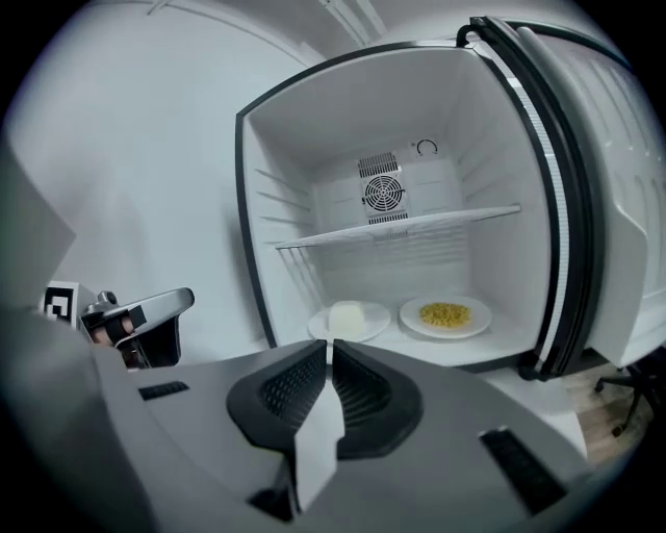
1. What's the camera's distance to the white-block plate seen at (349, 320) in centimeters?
25.7
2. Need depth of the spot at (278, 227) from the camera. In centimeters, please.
25.9
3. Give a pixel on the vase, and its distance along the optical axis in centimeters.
not in the image
